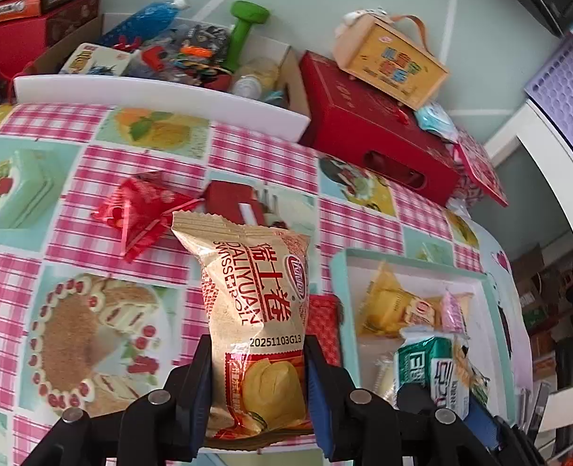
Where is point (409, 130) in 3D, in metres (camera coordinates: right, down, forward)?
(0.237, -0.199, 0.496)

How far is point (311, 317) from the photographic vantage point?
239mm

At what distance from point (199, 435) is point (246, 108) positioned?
13.31 inches

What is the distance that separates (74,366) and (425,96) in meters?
0.708

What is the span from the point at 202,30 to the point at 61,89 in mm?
291

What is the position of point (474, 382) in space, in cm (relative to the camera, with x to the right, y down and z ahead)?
(23.3, 16.6, 26.0)

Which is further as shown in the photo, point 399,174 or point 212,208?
point 399,174

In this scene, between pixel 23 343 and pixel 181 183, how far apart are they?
19.6 cm

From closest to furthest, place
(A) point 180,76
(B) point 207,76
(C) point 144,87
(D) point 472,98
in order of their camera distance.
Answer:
(C) point 144,87 → (A) point 180,76 → (B) point 207,76 → (D) point 472,98

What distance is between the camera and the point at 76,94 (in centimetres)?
25.8

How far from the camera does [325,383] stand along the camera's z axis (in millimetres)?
82

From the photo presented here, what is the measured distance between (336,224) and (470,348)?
0.254 m

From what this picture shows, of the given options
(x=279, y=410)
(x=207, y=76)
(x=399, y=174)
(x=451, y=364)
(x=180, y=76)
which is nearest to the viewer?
(x=279, y=410)

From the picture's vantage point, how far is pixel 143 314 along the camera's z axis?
0.617ft

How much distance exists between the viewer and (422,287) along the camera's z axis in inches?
12.82

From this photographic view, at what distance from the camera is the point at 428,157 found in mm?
481

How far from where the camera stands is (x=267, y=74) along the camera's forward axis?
0.435 metres

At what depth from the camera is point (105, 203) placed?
19.2cm

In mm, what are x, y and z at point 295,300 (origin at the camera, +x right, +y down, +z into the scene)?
(4, 25, 105)

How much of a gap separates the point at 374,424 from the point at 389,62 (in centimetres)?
59.2

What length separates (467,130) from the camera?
0.695 metres

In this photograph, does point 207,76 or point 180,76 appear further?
point 207,76

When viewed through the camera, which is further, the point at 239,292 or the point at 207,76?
the point at 207,76
